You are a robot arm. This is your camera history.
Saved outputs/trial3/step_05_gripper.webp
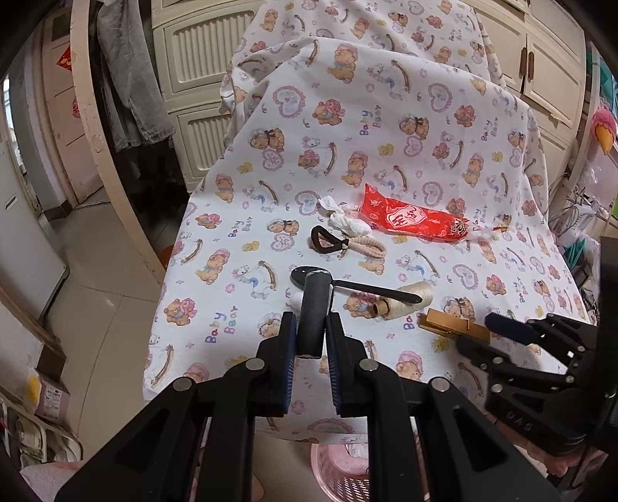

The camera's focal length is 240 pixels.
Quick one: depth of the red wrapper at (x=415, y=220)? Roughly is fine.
10 inches
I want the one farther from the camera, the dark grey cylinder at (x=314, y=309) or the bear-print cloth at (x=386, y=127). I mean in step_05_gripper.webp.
The bear-print cloth
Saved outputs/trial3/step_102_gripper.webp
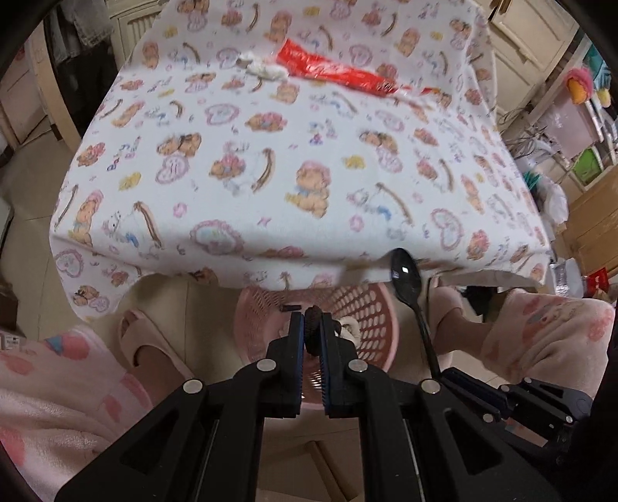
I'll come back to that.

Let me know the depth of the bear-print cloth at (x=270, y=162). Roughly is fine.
6 inches
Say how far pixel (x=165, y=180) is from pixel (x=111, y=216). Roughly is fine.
2 inches
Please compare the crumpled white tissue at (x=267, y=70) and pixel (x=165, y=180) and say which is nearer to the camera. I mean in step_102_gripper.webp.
Pixel (x=165, y=180)
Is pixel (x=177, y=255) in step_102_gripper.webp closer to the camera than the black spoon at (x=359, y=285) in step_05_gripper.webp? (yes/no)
Yes
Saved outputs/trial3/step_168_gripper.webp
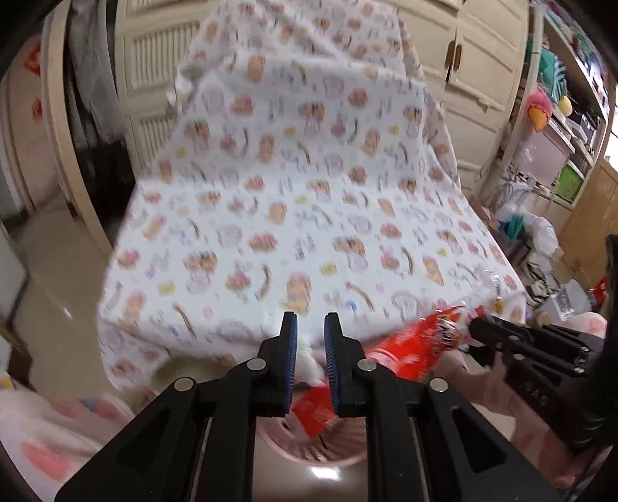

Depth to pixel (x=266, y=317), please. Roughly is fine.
8 inches
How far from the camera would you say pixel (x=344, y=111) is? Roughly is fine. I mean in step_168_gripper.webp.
12 inches
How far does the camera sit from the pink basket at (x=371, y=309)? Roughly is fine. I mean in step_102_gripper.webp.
16 inches
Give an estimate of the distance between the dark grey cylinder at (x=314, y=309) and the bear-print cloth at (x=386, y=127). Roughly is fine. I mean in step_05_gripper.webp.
9 inches
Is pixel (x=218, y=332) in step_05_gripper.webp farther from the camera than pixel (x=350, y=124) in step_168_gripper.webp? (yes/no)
No
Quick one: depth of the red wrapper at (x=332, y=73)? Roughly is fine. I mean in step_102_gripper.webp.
8 inches
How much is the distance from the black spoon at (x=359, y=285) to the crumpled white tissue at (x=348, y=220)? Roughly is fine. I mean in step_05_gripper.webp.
4 inches
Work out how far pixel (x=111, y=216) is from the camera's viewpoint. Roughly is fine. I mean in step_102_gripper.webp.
5 inches
